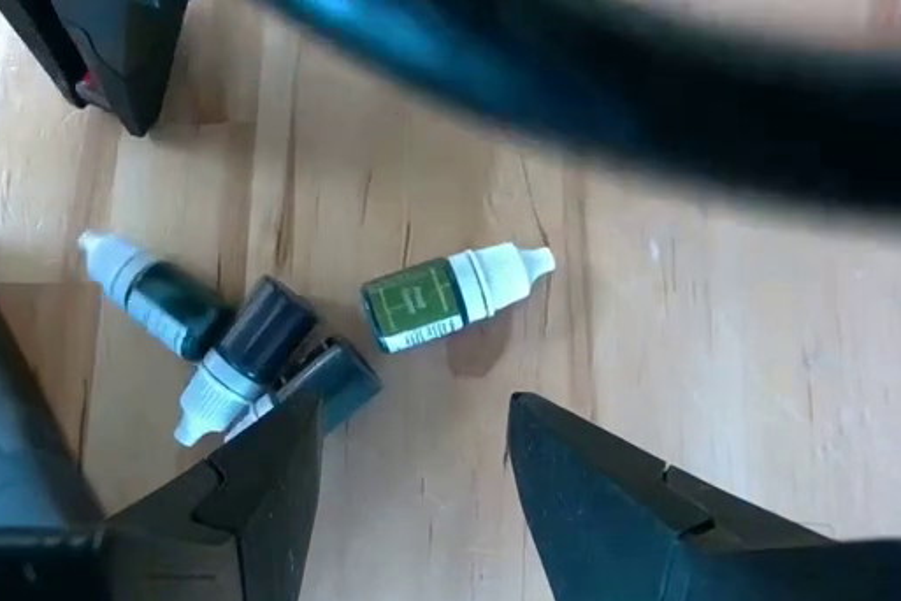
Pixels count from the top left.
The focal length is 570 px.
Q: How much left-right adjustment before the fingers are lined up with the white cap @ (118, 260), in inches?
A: left 3.2 in
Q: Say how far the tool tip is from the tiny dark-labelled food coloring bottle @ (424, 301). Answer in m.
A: approximately 0.036 m
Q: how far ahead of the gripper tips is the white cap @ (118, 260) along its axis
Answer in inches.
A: approximately 2.3 in
